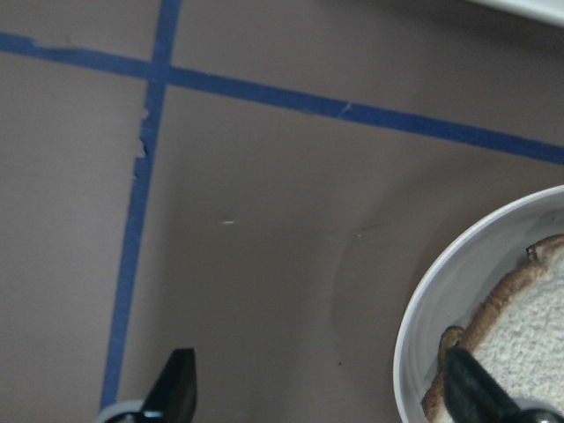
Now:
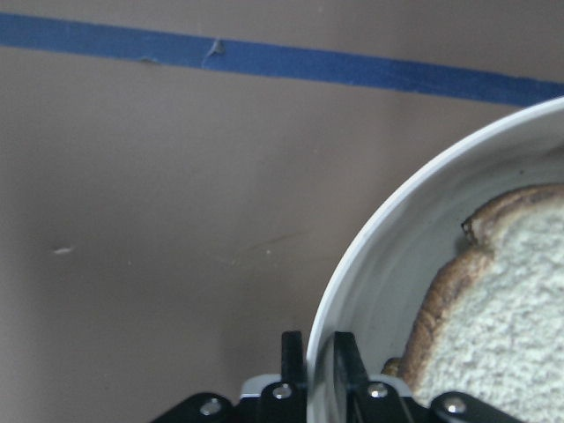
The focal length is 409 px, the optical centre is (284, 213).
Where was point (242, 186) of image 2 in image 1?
[350, 192]
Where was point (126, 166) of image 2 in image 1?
[280, 173]
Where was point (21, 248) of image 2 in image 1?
[205, 219]
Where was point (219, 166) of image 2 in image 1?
[338, 178]
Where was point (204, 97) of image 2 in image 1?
[336, 136]
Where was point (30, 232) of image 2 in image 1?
[212, 209]
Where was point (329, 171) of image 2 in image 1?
[405, 188]
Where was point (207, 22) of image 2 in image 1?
[345, 92]
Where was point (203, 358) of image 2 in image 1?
[306, 303]
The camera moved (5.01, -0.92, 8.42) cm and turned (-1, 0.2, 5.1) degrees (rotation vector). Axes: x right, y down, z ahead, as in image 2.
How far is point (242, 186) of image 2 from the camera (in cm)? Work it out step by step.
In image 1: (350, 192)
Lens distortion: small
Corrected for the turn = (350, 192) rotated by (1, -0.2, -5.1) degrees = (346, 179)
Parallax in x = 346 − 242 = 104 px
Pixels from centre = 346 − 284 = 62 px
Depth = (focal length × move right − pixels from centre × move ahead) / parallax = (409 × 5.01 − 62 × 8.42) / 104 = (2049.09 − 522.04) / 104 = 1527.05 / 104 = 14.7 cm
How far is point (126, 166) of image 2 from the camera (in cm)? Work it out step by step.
In image 1: (280, 173)
Lens distortion: small
Corrected for the turn = (280, 173) rotated by (1, -0.2, -5.1) degrees = (275, 166)
Parallax in x = 275 − 126 = 149 px
Pixels from centre = 275 − 284 = -9 px
Depth = (focal length × move right − pixels from centre × move ahead) / parallax = (409 × 5.01 − (-9) × 8.42) / 149 = (2049.09 − (-75.78)) / 149 = 2124.87 / 149 = 14.3 cm
